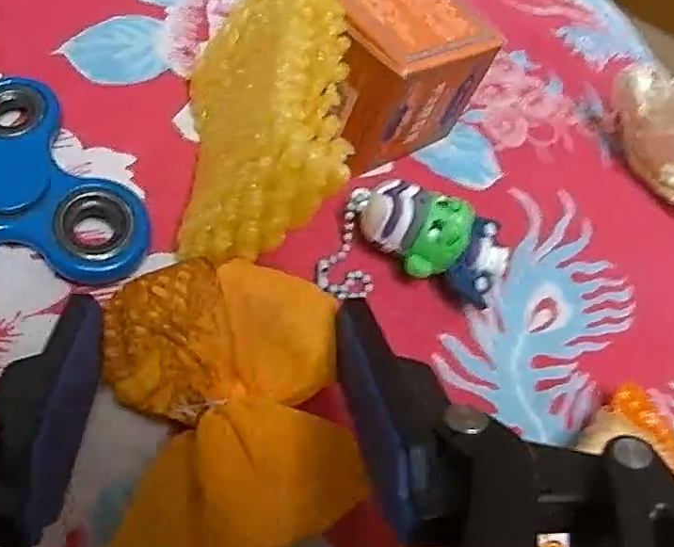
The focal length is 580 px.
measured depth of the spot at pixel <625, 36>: 0.30 m.
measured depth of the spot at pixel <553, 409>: 0.16 m.
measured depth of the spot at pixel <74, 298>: 0.11 m.
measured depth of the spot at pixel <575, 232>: 0.20 m.
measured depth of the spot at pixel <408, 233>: 0.15 m.
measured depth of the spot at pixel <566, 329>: 0.18 m.
